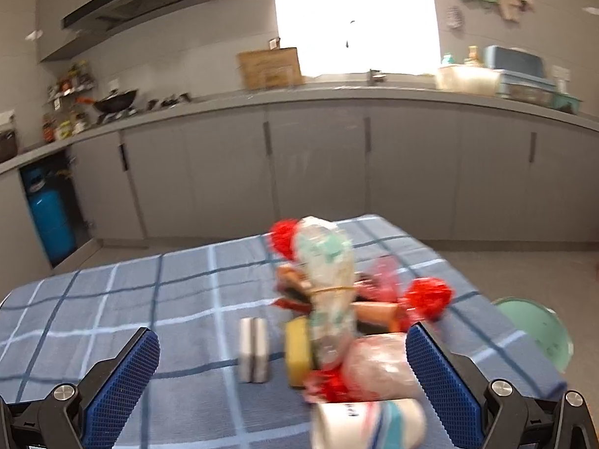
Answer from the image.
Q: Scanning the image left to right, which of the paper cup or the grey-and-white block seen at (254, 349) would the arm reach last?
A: the paper cup
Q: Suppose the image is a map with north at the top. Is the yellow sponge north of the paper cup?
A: yes
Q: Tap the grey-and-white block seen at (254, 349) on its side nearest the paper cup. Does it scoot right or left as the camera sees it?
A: left
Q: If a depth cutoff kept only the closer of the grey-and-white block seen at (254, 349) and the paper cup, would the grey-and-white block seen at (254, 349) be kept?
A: no
